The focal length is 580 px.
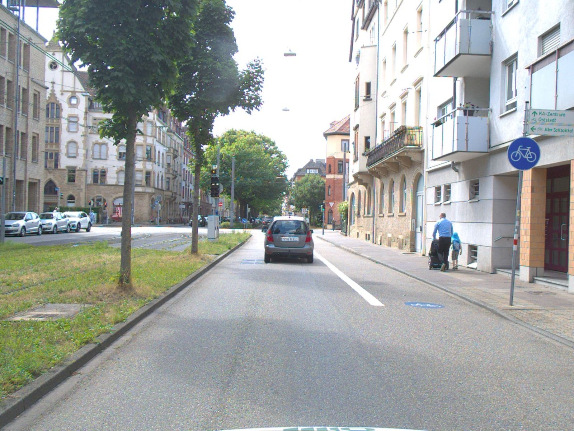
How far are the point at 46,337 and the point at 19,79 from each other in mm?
42544

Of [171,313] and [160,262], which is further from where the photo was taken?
[160,262]

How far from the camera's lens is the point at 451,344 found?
7273mm

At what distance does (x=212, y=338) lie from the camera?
7.27m

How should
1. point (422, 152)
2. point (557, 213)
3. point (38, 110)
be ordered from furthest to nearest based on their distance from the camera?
1. point (38, 110)
2. point (422, 152)
3. point (557, 213)

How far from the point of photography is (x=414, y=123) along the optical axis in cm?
2755

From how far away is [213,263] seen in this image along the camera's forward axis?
18.3m

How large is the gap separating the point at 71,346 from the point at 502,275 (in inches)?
519

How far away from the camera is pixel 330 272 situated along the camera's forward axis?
1681 cm

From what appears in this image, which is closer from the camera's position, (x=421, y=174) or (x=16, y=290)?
(x=16, y=290)

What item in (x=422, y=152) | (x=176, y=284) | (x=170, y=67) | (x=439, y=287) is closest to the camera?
(x=170, y=67)

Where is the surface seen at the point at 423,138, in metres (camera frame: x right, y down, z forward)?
(6.12, -3.27, 25.82)

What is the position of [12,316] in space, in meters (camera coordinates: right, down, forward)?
(-3.79, 1.32, 8.07)

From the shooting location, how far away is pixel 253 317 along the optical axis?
8.85 m

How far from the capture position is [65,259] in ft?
59.1

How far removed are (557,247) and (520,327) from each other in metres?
8.92

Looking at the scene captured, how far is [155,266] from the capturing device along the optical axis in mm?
16302

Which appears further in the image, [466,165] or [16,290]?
[466,165]

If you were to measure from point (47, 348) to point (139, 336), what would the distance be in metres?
1.31

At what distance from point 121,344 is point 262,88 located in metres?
13.5

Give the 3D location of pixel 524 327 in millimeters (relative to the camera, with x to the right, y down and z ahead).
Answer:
(3582, 1614, 8678)

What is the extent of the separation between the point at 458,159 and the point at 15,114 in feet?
116

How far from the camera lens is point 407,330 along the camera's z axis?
311 inches
